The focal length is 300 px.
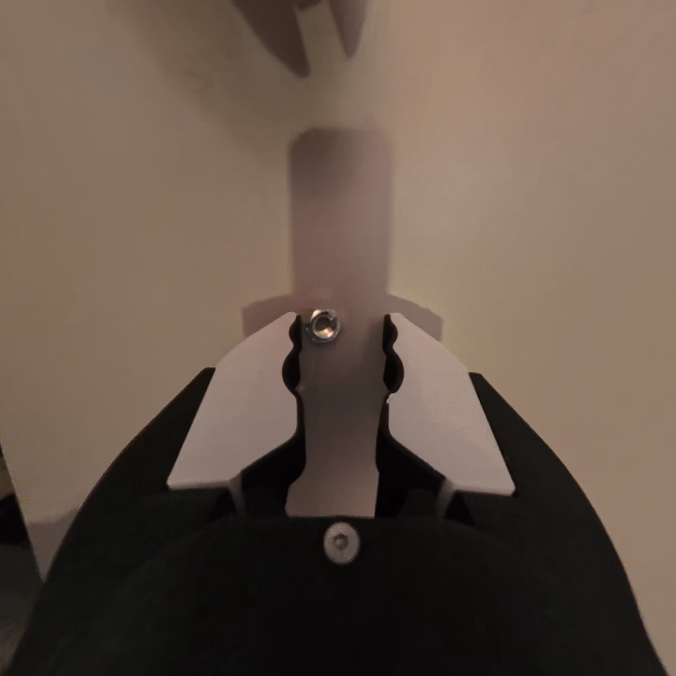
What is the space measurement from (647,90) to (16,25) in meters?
0.283

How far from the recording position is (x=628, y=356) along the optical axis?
0.475ft

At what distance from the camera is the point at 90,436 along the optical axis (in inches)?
7.18

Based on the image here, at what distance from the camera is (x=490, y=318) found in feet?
0.485

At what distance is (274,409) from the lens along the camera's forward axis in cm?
7.9

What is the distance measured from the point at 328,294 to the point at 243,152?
0.079 metres

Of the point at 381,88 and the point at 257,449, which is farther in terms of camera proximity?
the point at 381,88

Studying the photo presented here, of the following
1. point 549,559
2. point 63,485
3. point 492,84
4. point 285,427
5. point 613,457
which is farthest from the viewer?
point 63,485

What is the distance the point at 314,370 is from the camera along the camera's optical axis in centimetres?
16.2

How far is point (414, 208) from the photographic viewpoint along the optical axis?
0.463 feet

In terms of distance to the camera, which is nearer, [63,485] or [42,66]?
[42,66]

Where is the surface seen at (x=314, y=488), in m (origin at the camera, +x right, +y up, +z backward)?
(-0.014, -0.089, -0.176)

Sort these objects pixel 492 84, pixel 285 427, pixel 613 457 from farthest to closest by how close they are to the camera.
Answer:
pixel 613 457
pixel 492 84
pixel 285 427

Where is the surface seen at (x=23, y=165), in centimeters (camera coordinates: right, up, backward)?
(-16.0, 8.8, -15.4)

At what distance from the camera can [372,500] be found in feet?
0.570

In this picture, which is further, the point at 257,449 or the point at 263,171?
the point at 263,171

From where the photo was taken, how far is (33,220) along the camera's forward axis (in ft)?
0.522

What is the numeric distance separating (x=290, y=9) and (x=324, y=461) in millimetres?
219

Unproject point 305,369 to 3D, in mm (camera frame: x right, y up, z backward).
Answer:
(-18, -17, -162)

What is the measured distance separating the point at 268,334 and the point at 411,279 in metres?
0.078

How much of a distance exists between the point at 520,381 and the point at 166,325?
0.629ft

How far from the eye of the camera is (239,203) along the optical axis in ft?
0.486

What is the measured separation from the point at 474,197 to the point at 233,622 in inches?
6.40
